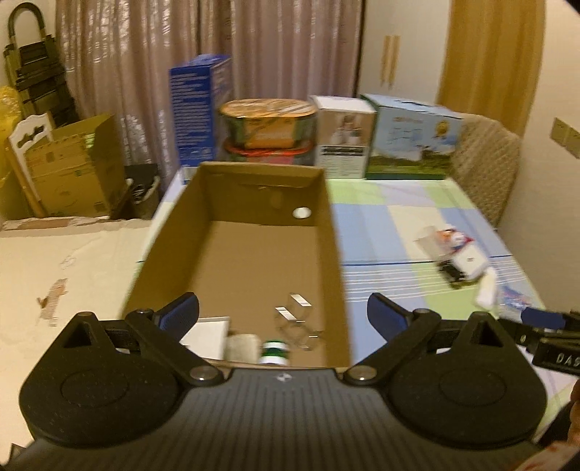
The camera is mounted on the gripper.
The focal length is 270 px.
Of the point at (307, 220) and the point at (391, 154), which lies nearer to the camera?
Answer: The point at (307, 220).
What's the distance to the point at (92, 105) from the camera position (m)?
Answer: About 1.305 m.
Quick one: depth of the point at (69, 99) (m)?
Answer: About 1.201 m.
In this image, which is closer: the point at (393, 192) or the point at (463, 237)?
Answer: The point at (463, 237).
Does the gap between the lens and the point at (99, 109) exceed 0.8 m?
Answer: Yes.
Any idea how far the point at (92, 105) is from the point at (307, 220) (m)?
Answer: About 1.719 m.
